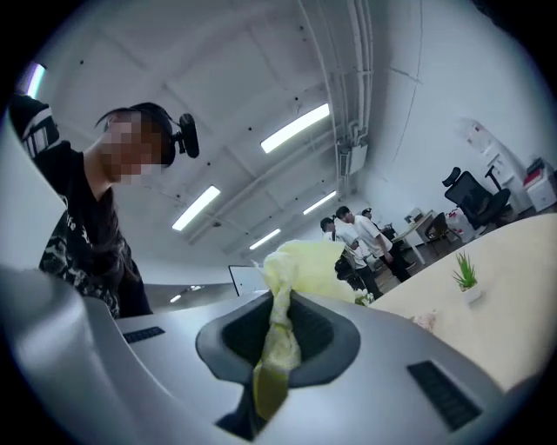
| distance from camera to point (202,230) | 362 cm |
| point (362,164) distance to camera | 342 cm |
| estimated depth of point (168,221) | 293 cm |
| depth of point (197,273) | 363 cm |
